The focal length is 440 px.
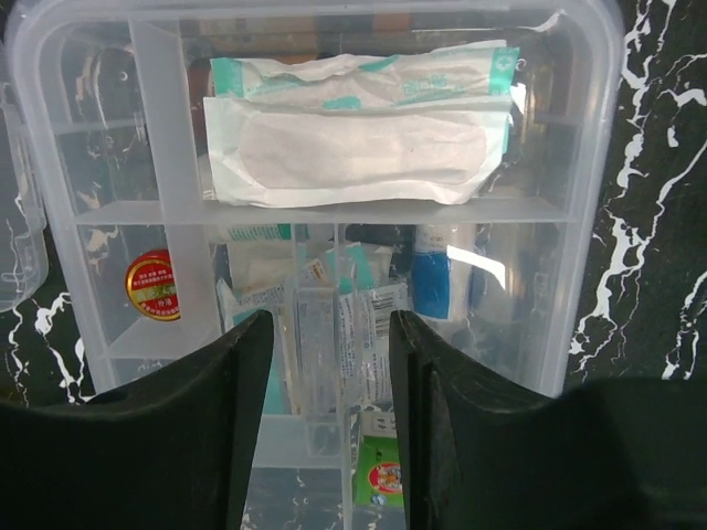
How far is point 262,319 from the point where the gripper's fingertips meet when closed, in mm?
26

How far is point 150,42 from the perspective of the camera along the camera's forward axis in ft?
0.369

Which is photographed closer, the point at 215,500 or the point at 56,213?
the point at 215,500

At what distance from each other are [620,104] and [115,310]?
25.5 cm

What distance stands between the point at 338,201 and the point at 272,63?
0.043 meters

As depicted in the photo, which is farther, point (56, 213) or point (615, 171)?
point (615, 171)

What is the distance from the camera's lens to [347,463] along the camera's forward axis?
0.161 meters

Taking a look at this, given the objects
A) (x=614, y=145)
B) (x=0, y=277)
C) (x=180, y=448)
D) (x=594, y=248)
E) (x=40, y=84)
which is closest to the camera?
(x=180, y=448)

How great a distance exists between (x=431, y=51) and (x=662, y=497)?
0.118m

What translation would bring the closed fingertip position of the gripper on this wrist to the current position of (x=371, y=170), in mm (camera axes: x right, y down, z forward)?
(13, -46, -21)

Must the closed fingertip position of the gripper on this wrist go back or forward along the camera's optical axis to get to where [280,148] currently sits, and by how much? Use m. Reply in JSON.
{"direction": "back", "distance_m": 0.022}

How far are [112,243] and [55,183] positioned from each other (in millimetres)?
23

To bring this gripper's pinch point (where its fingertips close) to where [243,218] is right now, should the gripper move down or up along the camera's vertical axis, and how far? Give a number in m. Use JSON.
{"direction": "up", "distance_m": 0.032}

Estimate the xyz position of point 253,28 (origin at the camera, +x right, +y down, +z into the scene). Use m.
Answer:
(-0.026, -0.062, 0.111)

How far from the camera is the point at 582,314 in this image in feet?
0.881

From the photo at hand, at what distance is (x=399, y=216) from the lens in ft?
0.427

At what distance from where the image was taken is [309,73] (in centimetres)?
12.2

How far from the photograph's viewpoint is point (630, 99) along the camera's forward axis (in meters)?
0.225

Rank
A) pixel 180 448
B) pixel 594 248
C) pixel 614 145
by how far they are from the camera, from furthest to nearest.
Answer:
pixel 594 248 > pixel 614 145 > pixel 180 448

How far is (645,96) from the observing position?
0.734 feet

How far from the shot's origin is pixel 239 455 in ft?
0.338

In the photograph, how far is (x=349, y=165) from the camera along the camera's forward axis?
0.421ft

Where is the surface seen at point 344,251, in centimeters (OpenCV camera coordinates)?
(-0.5, -1.0, 23.2)

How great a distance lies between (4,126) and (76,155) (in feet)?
0.565

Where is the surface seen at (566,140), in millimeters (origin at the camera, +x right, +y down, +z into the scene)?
(59, -35, 119)

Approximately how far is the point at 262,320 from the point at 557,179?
0.096 m

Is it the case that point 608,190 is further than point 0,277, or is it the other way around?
point 0,277
